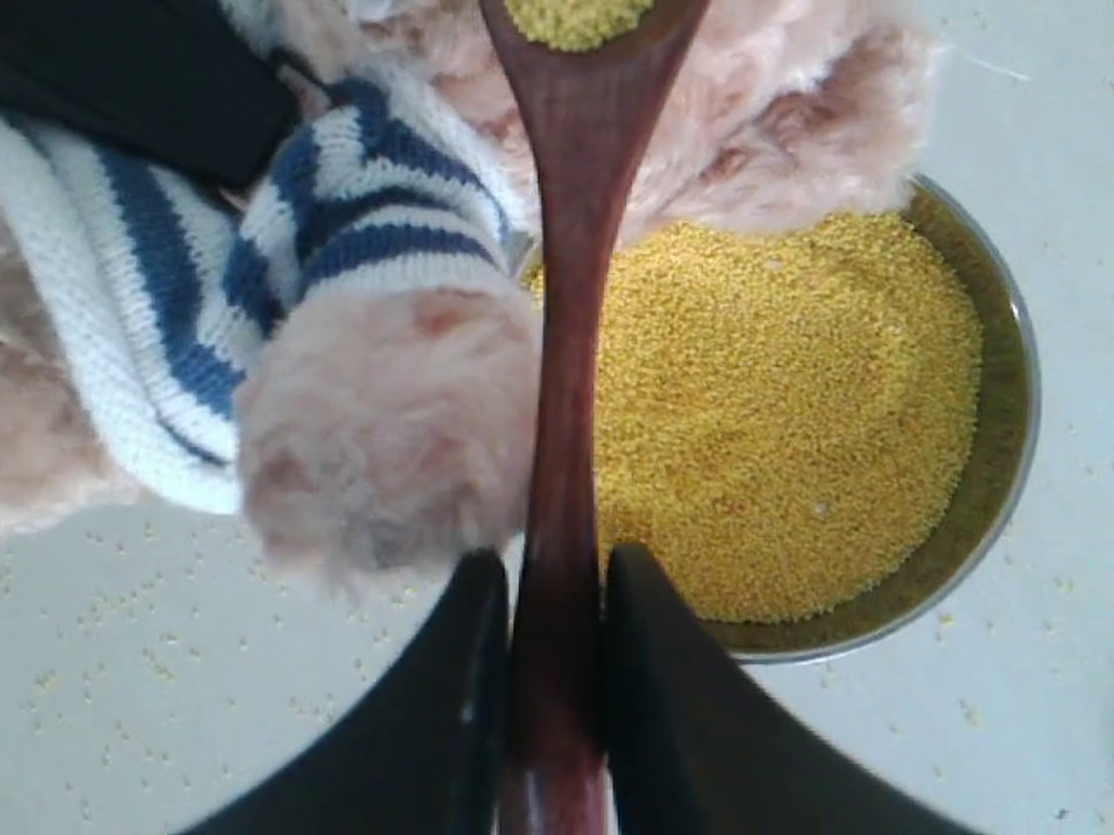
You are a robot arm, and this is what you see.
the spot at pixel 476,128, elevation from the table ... 13 centimetres
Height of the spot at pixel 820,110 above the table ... 13 centimetres
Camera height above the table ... 29 centimetres
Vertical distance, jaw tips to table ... 17 centimetres
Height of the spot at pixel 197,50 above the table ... 16 centimetres
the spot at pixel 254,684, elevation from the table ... 0 centimetres
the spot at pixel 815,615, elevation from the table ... 4 centimetres
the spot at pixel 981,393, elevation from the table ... 5 centimetres
